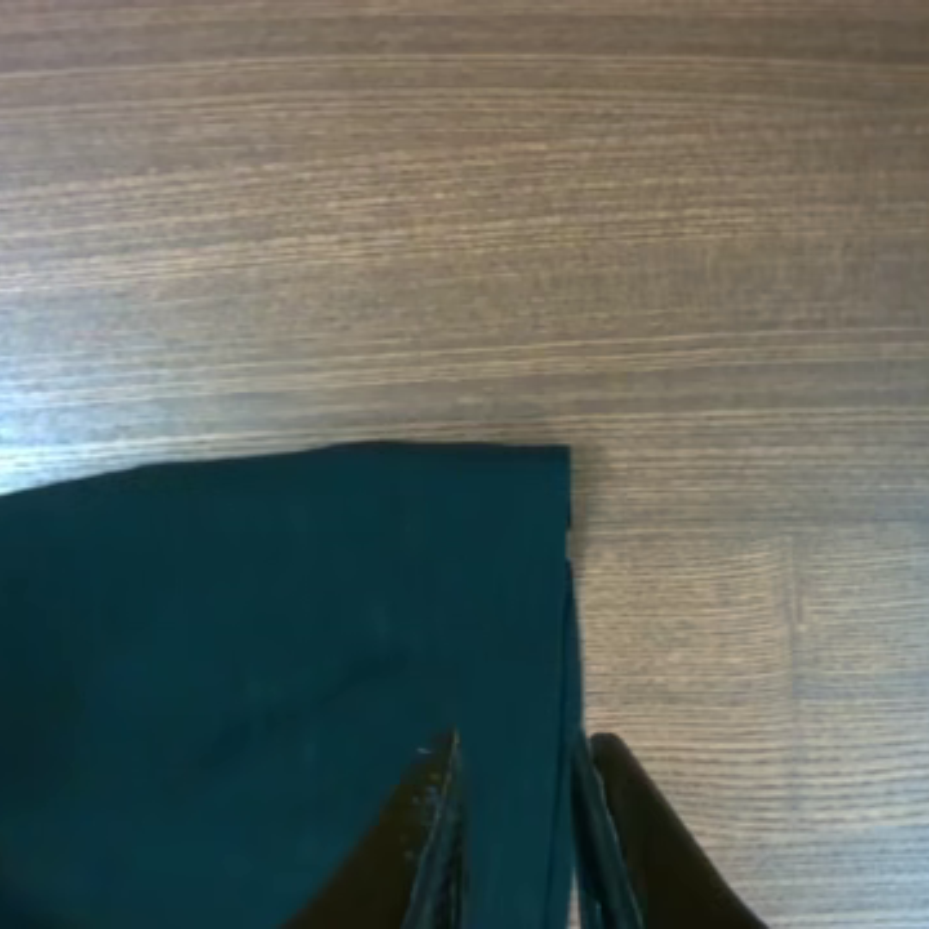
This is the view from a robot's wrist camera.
Right or left: which way to slide the gripper toward the dark fabric seen at (89, 687)? Answer in a sentence. Answer: Pretty sure it's left.
